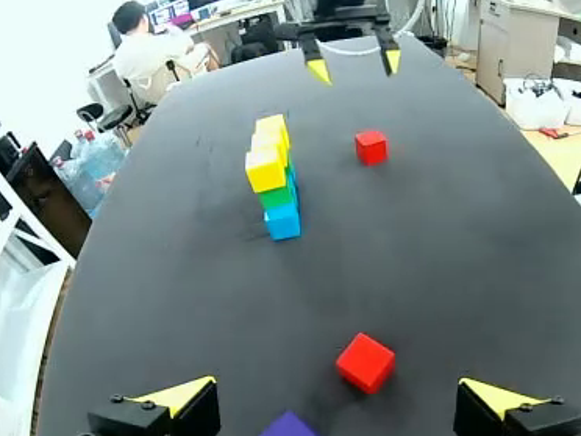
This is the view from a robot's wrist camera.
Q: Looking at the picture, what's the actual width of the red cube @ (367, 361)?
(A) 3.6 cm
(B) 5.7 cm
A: (A)
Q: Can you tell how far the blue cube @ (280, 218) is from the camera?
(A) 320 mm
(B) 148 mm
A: (A)
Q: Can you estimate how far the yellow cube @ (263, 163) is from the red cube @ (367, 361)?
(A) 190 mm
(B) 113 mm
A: (A)
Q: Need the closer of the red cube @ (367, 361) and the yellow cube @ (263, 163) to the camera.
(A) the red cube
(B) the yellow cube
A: (A)
